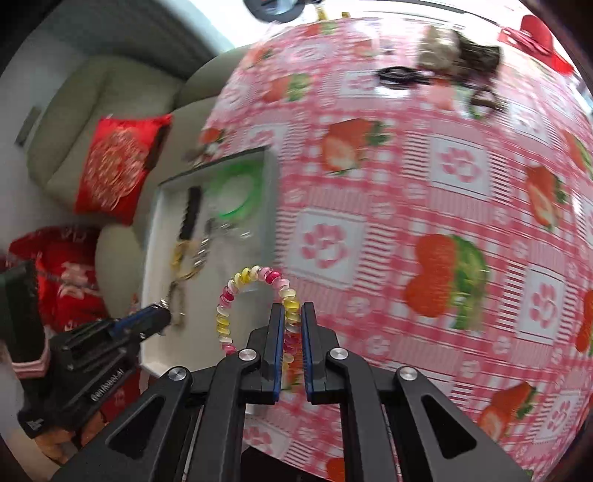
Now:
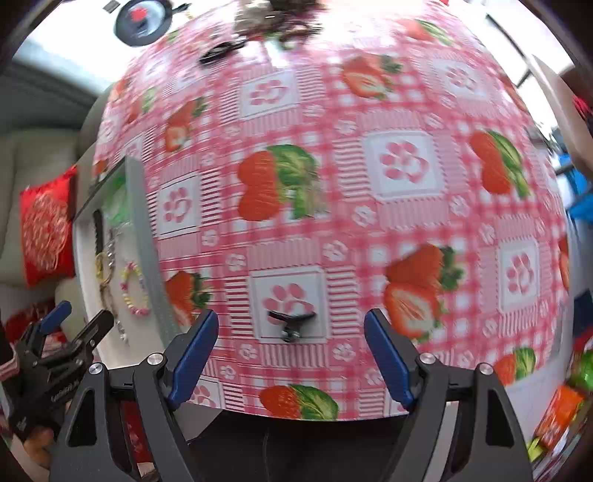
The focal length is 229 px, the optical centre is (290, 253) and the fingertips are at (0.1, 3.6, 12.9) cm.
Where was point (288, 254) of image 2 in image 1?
[431, 358]
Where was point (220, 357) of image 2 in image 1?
[307, 420]
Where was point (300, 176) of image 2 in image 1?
[473, 285]
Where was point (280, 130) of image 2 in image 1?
[468, 222]
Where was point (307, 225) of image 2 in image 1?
[459, 337]
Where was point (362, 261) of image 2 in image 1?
[482, 384]
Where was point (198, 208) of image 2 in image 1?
[354, 264]
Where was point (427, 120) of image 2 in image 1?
[569, 268]
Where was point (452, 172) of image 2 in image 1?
[565, 325]
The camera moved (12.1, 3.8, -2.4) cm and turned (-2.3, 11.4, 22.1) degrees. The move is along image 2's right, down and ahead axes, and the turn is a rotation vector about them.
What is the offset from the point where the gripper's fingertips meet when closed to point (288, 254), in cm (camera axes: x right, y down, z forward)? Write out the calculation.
In image 1: (431, 358)
Lens distortion: too large to triangulate
Depth by eye ≈ 21.2 cm
Right of the camera = (x - centre x) · depth / focal length = (288 - 290) · 21.2 / 229 = -0.2 cm
Down from the camera = (y - centre y) · depth / focal length = (254 - 253) · 21.2 / 229 = 0.1 cm
From the fingertips = (right, down, depth) - fingertips = (-0.2, 0.1, 21.2) - (0.1, 3.6, 12.9) = (-0.3, -3.5, 8.3) cm
Between the fingers? no
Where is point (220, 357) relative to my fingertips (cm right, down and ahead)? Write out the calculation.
In image 1: (307, 420)
Lens distortion: too large to triangulate
Depth by eye ≈ 23.0 cm
Right of the camera ≈ -7.9 cm
Down from the camera ≈ 11.8 cm
From the fingertips = (right, down, depth) - fingertips = (-7.9, 11.8, 23.0) - (0.1, 3.6, 12.9) = (-8.0, 8.2, 10.1) cm
Between the fingers? no
